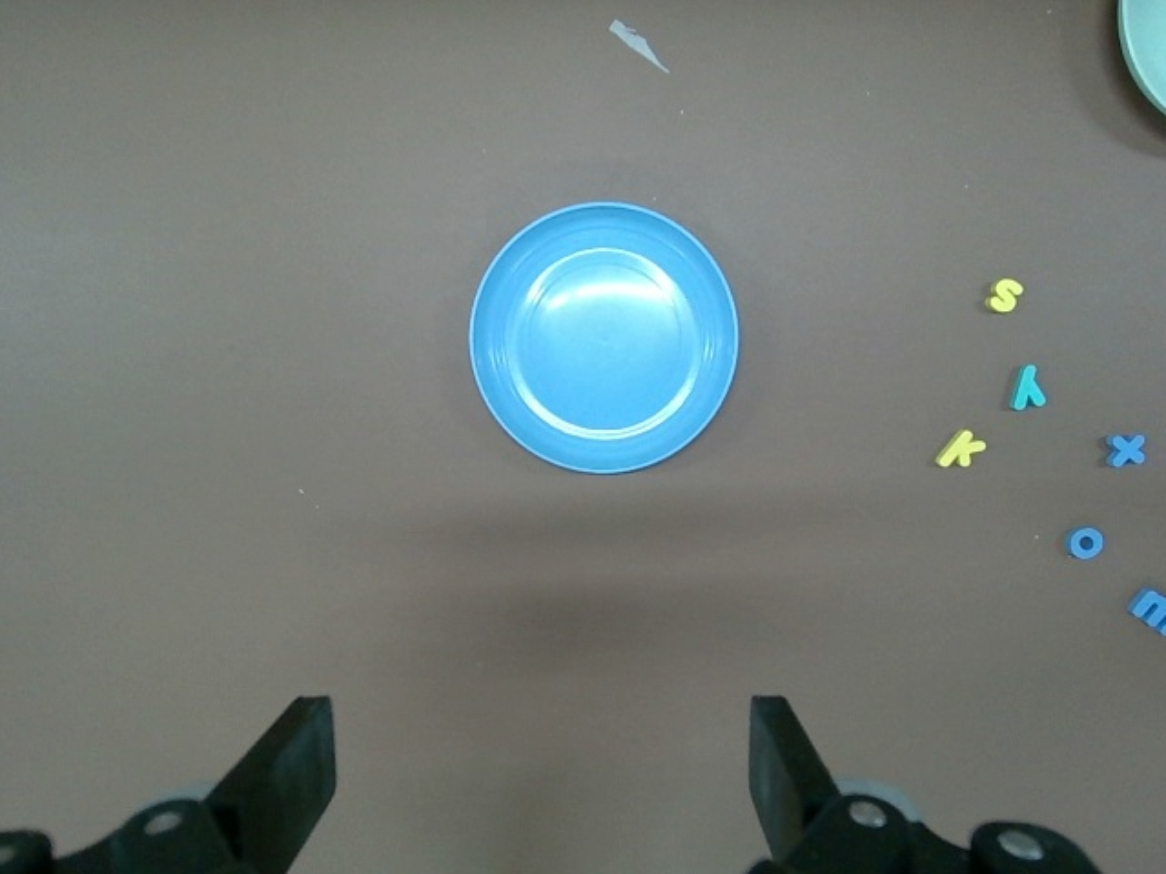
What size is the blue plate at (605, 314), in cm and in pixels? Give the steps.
Actual size ≈ 19.7 cm
Edges: (603, 203), (603, 472)
Size in pixels = 472 - 203 = 269 px
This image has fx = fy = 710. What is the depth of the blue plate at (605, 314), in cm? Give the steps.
Depth = focal length * actual size / size in pixels = 710 * 19.7 / 269 = 52.0 cm
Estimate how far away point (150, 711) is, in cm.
58.9
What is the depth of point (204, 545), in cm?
57.0
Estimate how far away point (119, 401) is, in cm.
55.9
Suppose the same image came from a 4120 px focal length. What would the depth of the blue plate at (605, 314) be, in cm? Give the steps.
Depth = focal length * actual size / size in pixels = 4120 * 19.7 / 269 = 301.7 cm
